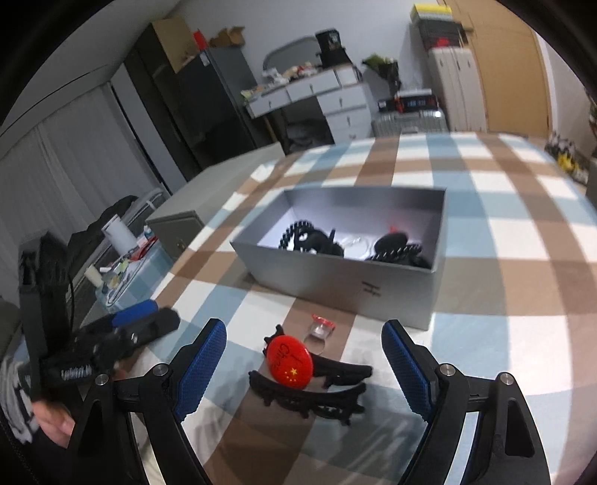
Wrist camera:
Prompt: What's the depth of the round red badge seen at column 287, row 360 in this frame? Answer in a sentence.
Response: The round red badge seen at column 287, row 360 sits 6.0 in from the camera.

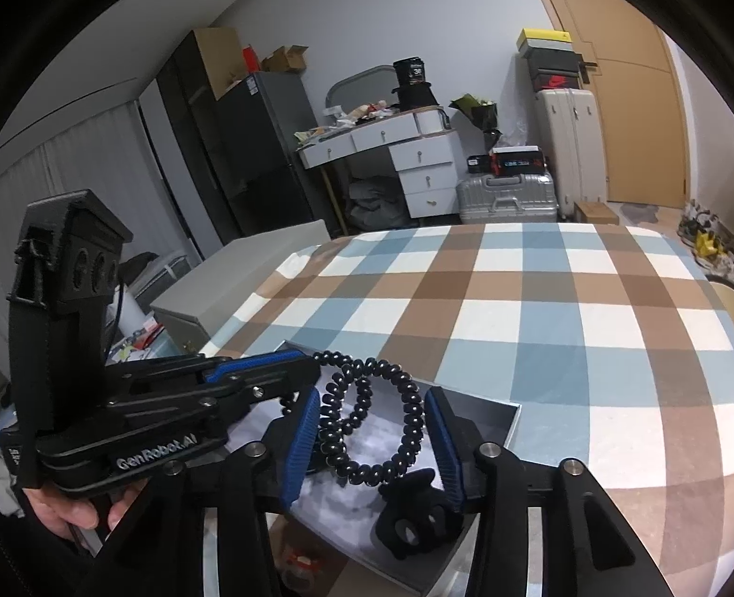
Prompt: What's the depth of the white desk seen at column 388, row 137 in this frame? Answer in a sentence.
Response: The white desk seen at column 388, row 137 sits 55.7 in from the camera.

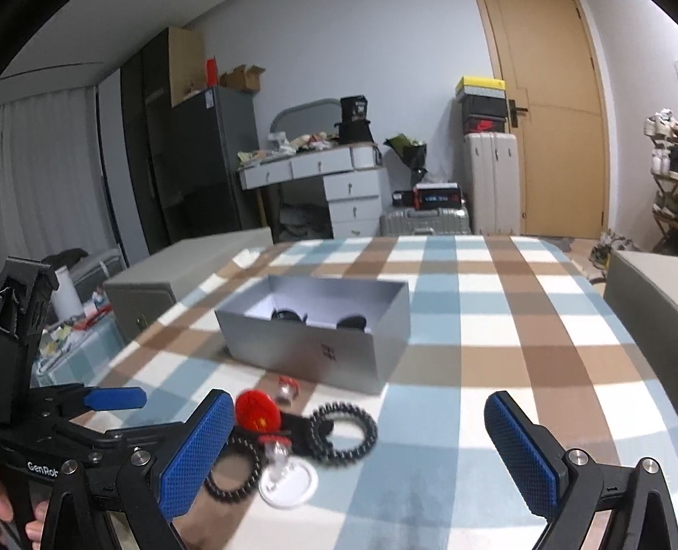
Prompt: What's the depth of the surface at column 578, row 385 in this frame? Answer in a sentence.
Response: The surface at column 578, row 385 sits 7.3 in from the camera.

